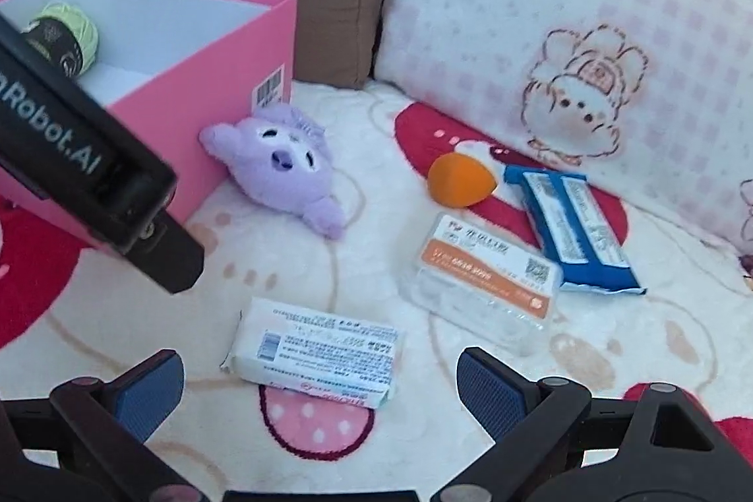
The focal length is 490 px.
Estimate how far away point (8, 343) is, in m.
0.230
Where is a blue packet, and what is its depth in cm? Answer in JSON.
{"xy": [574, 233], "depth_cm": 32.1}
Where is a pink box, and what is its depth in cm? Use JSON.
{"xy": [215, 72], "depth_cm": 27.4}
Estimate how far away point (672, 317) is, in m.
0.290
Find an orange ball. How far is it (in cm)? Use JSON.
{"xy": [457, 179], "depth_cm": 33.4}
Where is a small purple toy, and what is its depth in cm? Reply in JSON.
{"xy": [277, 156], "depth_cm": 31.0}
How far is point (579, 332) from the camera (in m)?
0.278
